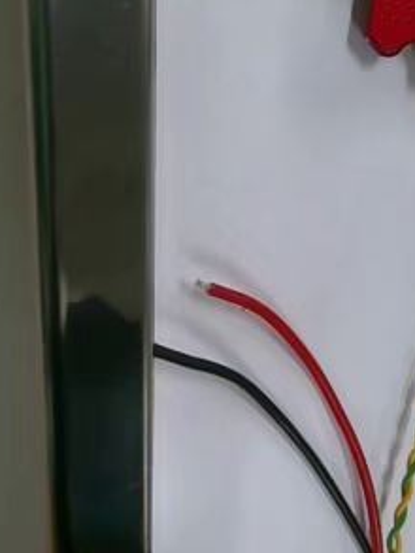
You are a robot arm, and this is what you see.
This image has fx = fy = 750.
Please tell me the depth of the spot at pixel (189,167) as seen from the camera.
The depth is 13.7 centimetres.
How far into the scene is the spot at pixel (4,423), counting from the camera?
13.9 centimetres, roughly.
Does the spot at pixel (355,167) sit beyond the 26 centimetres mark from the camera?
no
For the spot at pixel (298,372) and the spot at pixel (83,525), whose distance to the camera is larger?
The spot at pixel (298,372) is deeper.
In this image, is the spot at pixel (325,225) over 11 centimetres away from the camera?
yes
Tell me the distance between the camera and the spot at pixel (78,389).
8.2 centimetres from the camera.
